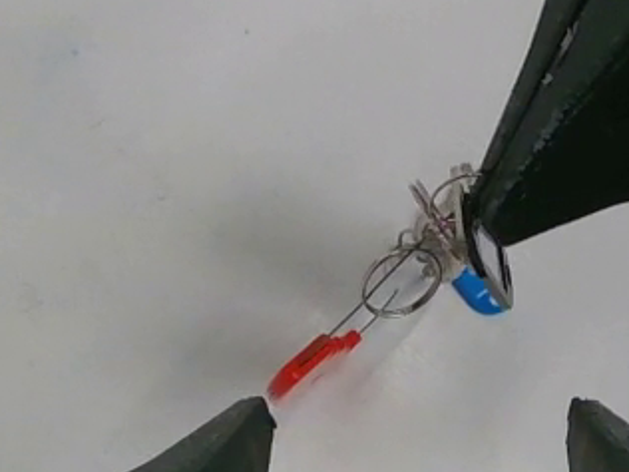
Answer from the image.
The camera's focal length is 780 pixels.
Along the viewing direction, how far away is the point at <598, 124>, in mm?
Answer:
148 mm
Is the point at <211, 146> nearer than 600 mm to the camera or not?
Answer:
Yep
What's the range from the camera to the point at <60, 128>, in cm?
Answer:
35.1 cm
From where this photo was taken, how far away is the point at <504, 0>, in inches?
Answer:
17.0 in
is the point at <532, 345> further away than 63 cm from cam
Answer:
Nope
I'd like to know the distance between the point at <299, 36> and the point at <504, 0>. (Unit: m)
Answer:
0.121 m
